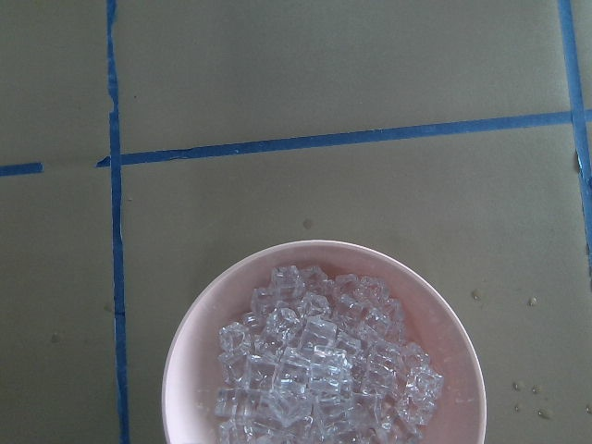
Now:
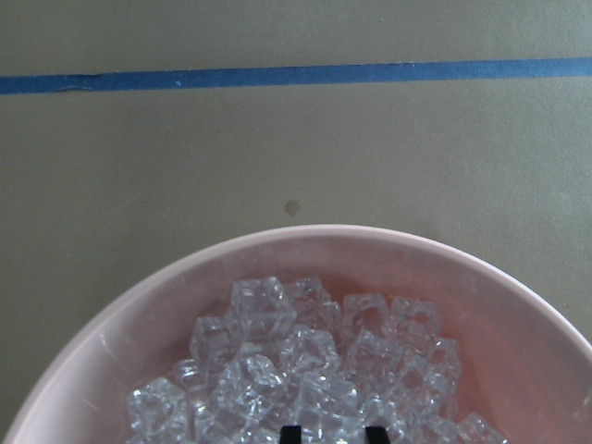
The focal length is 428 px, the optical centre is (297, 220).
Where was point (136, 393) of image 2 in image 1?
[223, 329]
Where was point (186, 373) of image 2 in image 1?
[249, 319]
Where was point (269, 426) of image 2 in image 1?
[293, 346]
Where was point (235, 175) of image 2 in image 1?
[273, 205]
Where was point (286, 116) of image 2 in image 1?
[302, 167]
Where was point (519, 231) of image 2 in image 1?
[452, 234]
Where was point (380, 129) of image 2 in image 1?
[361, 172]
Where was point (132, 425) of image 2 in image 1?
[222, 346]
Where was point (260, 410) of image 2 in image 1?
[288, 336]
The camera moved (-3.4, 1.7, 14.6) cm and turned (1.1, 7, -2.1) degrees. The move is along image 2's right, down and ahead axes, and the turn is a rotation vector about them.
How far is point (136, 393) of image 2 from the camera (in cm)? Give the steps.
Match in image 1: (223, 329)
Lens distortion: small
Without the rotation = (223, 329) rotated by (-1.1, -7, 2.1) degrees = (163, 337)
Disparity in y = 337 − 393 = -56 px
Pixels from centre = 337 − 220 = 117 px
Depth = (focal length × move down − pixels from centre × move ahead) / disparity = (428 × 1.7 − 117 × 14.6) / (-56) = (727.6 − 1708.2) / (-56) = -980.6 / (-56) = 17.5 cm
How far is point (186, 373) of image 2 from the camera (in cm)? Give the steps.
Match in image 1: (249, 319)
Lens distortion: small
Without the rotation = (249, 319) rotated by (-1.1, -7, 2.1) degrees = (191, 327)
Disparity in y = 327 − 373 = -46 px
Pixels from centre = 327 − 220 = 107 px
Depth = (focal length × move down − pixels from centre × move ahead) / disparity = (428 × 1.7 − 107 × 14.6) / (-46) = (727.6 − 1562.2) / (-46) = -834.6 / (-46) = 18.1 cm
